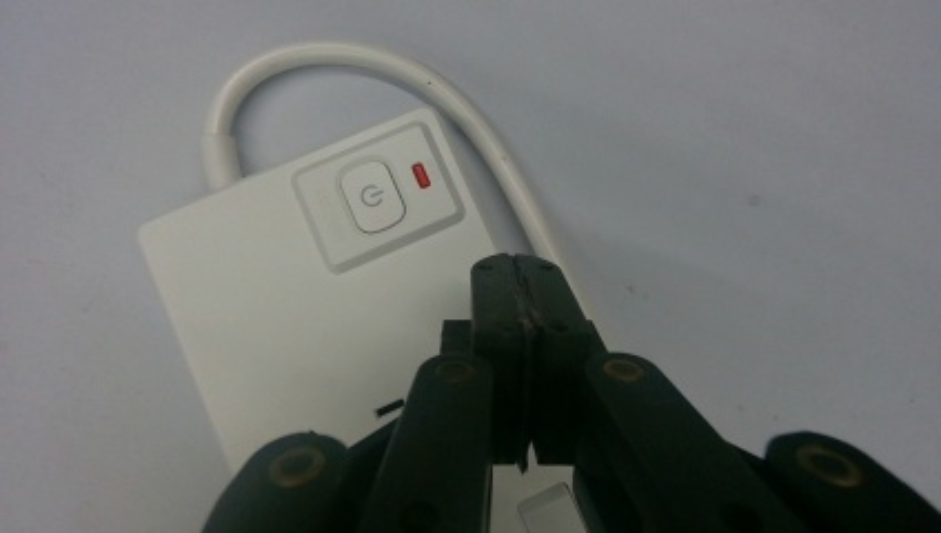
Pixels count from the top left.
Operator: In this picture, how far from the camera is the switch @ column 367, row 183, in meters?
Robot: Somewhere near 0.12 m.
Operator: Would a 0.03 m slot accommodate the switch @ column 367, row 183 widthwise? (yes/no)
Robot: Yes.
